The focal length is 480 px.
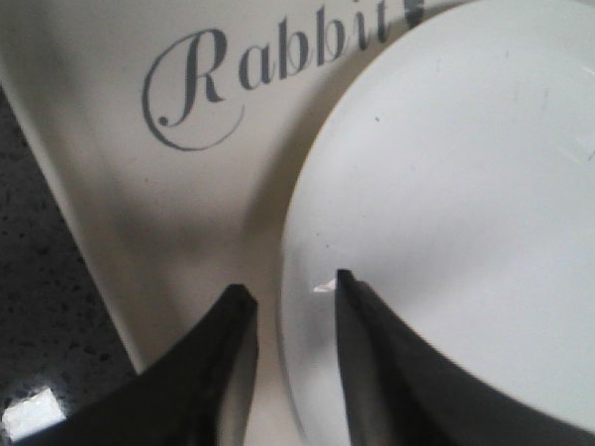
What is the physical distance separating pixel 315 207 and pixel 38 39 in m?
0.087

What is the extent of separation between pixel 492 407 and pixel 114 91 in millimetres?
119

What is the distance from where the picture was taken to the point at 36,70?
12.6 centimetres

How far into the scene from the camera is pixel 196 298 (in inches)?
5.62

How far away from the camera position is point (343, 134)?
0.464 ft

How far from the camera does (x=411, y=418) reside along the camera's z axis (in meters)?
0.072

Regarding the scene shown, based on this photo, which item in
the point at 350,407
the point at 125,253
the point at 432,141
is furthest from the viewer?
the point at 432,141

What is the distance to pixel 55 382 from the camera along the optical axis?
0.436ft

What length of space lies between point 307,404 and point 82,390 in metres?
0.062

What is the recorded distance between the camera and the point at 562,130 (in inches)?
7.03

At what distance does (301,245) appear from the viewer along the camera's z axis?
0.473ft

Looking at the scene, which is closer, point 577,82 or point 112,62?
point 112,62

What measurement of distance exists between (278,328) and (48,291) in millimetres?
63

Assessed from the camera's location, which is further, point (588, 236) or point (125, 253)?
point (588, 236)

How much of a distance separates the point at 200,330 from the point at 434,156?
103mm

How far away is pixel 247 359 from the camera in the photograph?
11.2cm

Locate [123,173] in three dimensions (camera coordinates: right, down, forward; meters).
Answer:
(-0.049, -0.014, 0.136)

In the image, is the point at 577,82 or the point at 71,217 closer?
the point at 71,217

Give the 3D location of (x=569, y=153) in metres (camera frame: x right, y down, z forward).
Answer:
(0.100, -0.026, 0.180)

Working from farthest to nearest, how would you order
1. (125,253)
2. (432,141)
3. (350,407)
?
1. (432,141)
2. (125,253)
3. (350,407)

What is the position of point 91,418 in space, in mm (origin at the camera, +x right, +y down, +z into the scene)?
(-27, 26, 65)

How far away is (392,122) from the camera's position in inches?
6.09

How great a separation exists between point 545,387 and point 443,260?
0.206 ft
